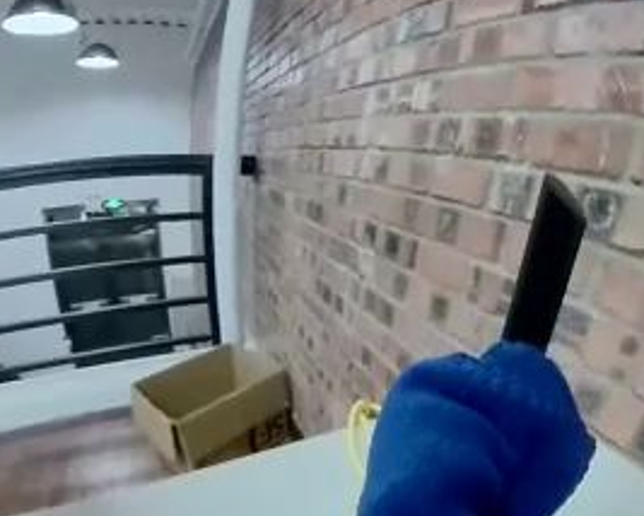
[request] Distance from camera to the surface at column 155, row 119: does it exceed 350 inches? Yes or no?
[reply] No.
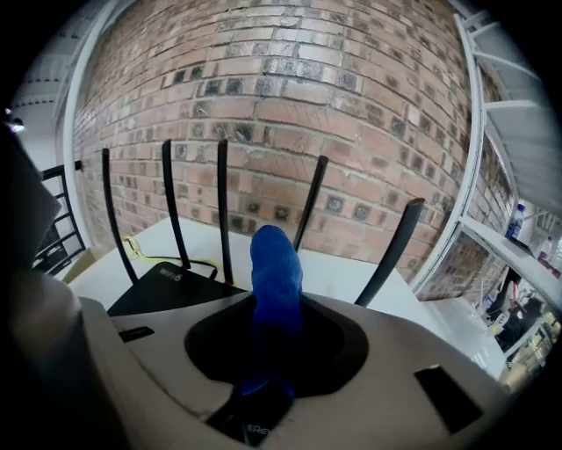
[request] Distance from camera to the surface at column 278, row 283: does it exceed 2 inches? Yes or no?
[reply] Yes.
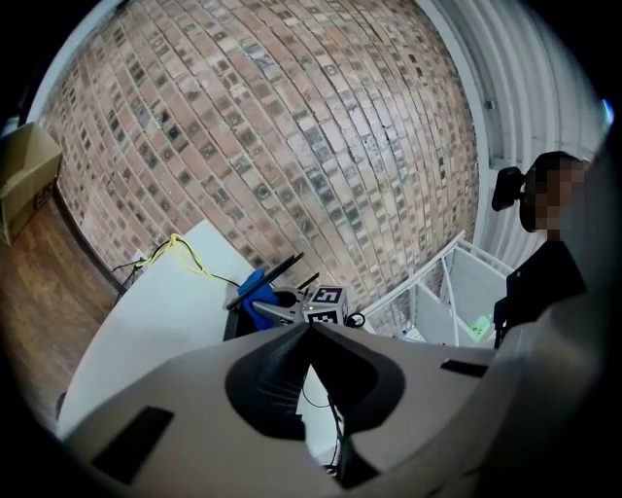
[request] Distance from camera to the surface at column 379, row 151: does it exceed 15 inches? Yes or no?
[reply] Yes.
